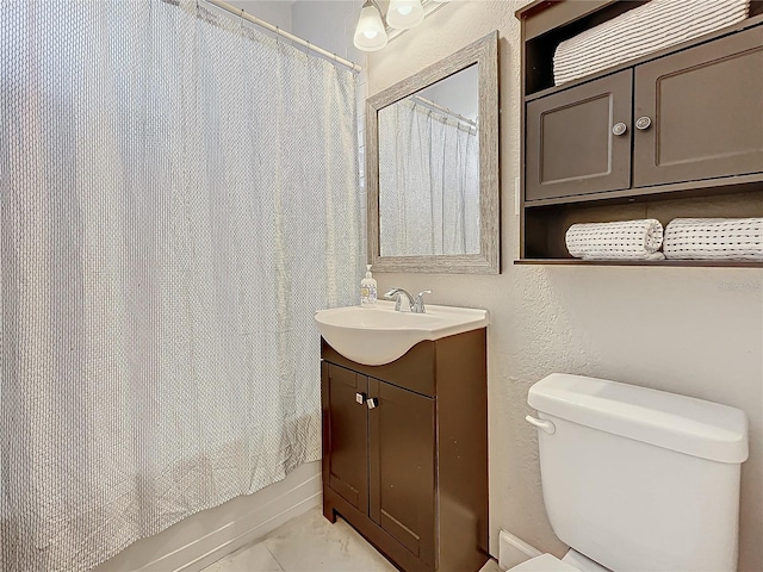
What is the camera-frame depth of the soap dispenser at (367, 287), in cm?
179.3
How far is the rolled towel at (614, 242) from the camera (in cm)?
96.0
